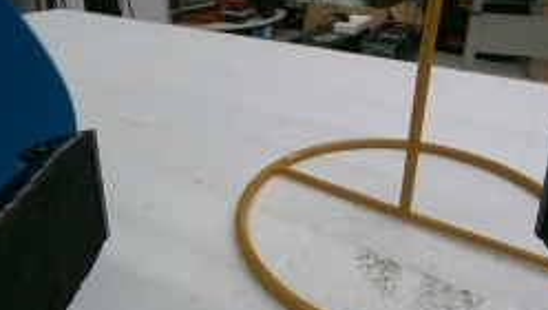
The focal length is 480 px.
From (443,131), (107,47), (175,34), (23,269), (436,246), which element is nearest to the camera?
(23,269)

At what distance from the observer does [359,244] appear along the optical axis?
0.709 ft

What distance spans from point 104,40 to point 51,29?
0.353 ft

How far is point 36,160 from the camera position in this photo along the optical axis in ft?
0.239

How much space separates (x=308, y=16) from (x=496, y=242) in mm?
2582

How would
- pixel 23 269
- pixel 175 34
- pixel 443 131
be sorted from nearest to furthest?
pixel 23 269
pixel 443 131
pixel 175 34

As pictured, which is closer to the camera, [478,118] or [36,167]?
[36,167]

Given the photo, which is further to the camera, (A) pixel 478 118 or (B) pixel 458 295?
(A) pixel 478 118

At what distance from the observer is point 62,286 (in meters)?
0.076

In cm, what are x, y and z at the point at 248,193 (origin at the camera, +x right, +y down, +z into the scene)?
(-1.3, 1.9, 24.4)

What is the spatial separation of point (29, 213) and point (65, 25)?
2.040ft

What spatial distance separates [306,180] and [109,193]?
0.104 meters

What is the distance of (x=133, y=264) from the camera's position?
0.204 metres

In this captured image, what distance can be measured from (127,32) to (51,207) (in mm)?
548

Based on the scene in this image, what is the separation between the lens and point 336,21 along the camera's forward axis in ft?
6.213

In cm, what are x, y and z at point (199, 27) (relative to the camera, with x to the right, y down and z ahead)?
(-44.5, -76.5, 284.7)

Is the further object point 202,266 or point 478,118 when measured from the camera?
point 478,118

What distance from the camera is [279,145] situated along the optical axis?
0.994ft

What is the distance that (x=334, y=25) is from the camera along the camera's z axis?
1.796 m

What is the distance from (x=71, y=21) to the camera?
64.0cm

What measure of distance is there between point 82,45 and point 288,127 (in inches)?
12.47

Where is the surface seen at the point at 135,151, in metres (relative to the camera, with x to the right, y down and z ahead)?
(-0.085, -0.002, 0.295)

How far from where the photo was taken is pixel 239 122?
13.12 inches
